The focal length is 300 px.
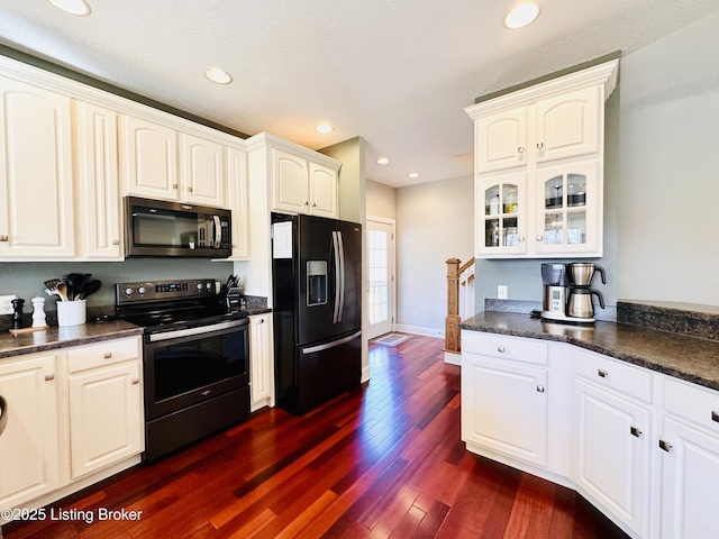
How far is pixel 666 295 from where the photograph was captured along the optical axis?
8.20 feet

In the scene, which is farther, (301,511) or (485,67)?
(485,67)

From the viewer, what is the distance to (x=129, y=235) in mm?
2127

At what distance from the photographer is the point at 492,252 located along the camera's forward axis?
230 centimetres

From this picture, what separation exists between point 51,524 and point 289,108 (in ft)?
10.2

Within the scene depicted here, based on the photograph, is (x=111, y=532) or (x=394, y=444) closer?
(x=111, y=532)

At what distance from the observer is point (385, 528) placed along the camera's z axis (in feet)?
4.96

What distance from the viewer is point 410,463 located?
2012 millimetres

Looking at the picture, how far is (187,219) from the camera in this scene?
245cm

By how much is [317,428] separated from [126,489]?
48.4 inches

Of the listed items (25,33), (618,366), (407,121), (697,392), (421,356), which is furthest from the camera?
(421,356)

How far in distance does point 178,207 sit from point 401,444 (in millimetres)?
2486

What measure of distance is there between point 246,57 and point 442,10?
4.07ft

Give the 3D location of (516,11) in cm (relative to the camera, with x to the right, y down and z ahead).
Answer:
(83, -136, 159)

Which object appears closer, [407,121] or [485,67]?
[485,67]

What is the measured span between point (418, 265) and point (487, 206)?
10.1 feet

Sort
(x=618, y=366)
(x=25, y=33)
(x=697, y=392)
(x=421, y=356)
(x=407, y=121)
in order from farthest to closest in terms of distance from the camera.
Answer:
(x=421, y=356)
(x=407, y=121)
(x=25, y=33)
(x=618, y=366)
(x=697, y=392)

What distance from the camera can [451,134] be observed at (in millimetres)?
3189

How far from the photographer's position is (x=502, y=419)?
1.94m

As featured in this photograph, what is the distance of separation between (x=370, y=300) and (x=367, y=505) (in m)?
3.54

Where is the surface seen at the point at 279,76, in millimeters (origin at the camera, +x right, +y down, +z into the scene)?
(-584, -1400, 2188)

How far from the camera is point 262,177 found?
2746 millimetres

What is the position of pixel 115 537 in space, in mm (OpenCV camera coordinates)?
(-1203, 1319, 1482)
